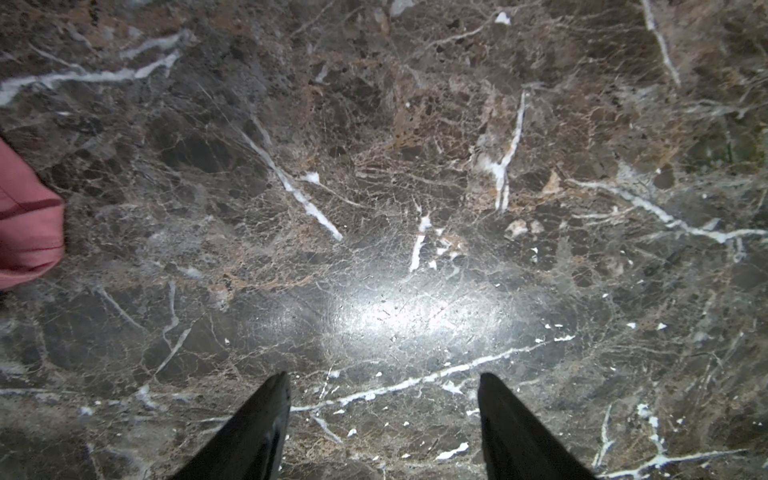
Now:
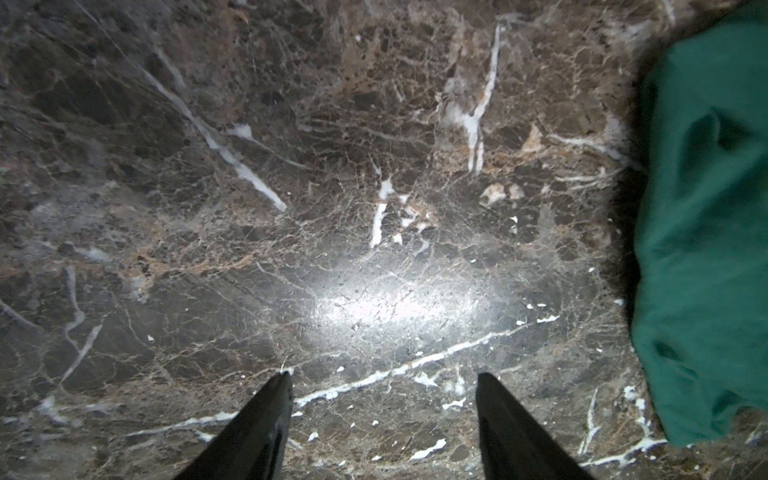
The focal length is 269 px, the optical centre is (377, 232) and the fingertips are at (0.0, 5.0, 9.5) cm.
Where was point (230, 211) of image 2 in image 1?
[298, 240]
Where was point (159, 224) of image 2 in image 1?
[242, 249]
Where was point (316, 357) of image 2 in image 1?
[359, 363]
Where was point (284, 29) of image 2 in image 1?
[350, 100]
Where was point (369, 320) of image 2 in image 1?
[406, 333]
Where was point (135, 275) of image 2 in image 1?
[220, 289]
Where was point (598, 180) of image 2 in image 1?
[611, 218]
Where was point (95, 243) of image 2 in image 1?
[193, 263]
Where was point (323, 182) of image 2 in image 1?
[373, 218]
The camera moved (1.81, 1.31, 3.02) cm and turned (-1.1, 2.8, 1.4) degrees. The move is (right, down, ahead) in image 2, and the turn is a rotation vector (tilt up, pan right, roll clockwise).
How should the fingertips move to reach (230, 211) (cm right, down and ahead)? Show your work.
In image 1: (298, 240)
Lens distortion: small
With the camera's turn undone = (298, 240) rotated by (1.1, -2.8, -1.4) degrees = (284, 237)
Parallax in x = 284 − 230 = 54 px
Pixels from centre = 284 − 377 = -93 px
Depth = (focal length × move right − pixels from centre × move ahead) / parallax = (269 × 1.81 − (-93) × 3.02) / 54 = (486.89 − (-280.86)) / 54 = 767.75 / 54 = 14.2 cm
Right of the camera = (x − centre x) × depth / focal length = (230 − 377) × 14.2 / 269 = -7.8 cm
Down from the camera = (y − centre y) × depth / focal length = (211 − 232) × 14.2 / 269 = -1.1 cm
Offset = (right, down, depth) − fingertips = (-7.8, -1.1, 14.2) − (0.0, 5.0, 9.5) = (-7.8, -6.1, 4.7) cm
Would closing now pinch that exact spot? no
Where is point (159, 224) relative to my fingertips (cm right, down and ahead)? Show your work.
In image 1: (242, 249)
Lens distortion: small
With the camera's turn undone = (242, 249) rotated by (1.1, -2.8, -1.4) degrees = (226, 248)
Parallax in x = 226 − 159 = 67 px
Pixels from centre = 226 − 377 = -151 px
Depth = (focal length × move right − pixels from centre × move ahead) / parallax = (269 × 1.81 − (-151) × 3.02) / 67 = (486.89 − (-456.02)) / 67 = 942.91 / 67 = 14.1 cm
Right of the camera = (x − centre x) × depth / focal length = (159 − 377) × 14.1 / 269 = -11.4 cm
Down from the camera = (y − centre y) × depth / focal length = (224 − 232) × 14.1 / 269 = -0.4 cm
Offset = (right, down, depth) − fingertips = (-11.4, -0.4, 14.1) − (0.0, 5.0, 9.5) = (-11.4, -5.4, 4.6) cm
Would closing now pinch that exact spot? no
